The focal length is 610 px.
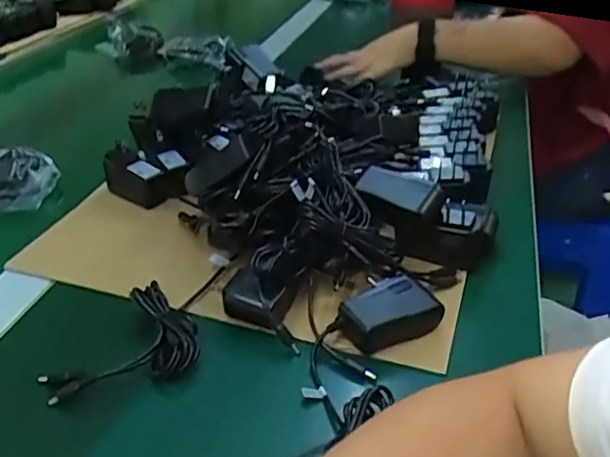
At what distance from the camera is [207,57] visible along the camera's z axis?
3.376ft

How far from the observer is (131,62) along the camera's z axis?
1.11 m

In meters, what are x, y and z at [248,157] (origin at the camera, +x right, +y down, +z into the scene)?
(-0.051, -0.064, 0.548)

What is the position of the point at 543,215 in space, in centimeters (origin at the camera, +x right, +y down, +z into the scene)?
(42.3, -2.3, 109.7)

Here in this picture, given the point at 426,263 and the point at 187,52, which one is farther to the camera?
the point at 187,52

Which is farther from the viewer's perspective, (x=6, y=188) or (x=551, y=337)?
(x=551, y=337)

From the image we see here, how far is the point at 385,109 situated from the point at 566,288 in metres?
0.72

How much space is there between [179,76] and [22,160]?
45.0 cm

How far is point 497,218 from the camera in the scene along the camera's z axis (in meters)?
0.59

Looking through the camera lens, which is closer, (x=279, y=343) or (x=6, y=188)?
(x=279, y=343)

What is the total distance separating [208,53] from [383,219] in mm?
623

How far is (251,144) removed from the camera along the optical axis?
22.87 inches

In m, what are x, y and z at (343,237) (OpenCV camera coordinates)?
(0.031, 0.008, 0.491)

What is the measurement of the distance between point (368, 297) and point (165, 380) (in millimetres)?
161

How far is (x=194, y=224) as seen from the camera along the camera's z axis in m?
0.59

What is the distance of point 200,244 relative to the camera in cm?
57.3

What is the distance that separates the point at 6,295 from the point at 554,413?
17.26 inches

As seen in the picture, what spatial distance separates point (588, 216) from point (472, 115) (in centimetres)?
52.1

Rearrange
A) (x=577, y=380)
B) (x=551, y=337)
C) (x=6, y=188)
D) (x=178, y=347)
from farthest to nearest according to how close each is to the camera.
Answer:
(x=551, y=337)
(x=6, y=188)
(x=178, y=347)
(x=577, y=380)

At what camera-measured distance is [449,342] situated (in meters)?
0.49

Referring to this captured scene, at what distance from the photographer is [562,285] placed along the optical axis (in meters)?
1.27

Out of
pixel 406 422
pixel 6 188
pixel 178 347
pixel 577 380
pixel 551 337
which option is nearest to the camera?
pixel 577 380

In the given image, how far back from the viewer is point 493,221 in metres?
0.57
